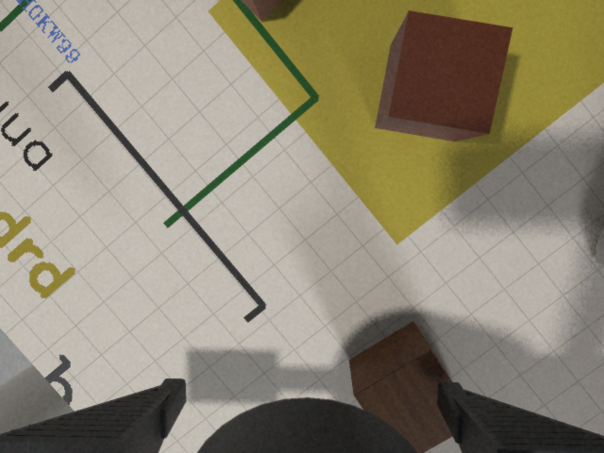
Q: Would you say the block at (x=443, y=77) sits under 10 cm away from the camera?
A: no
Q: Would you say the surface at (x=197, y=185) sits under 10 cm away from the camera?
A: no
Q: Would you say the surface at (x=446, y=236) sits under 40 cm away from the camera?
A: yes
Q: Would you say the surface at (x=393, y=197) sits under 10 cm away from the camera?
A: no
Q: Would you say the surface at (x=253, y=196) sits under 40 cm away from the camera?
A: yes
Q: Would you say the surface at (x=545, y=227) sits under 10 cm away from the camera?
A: no
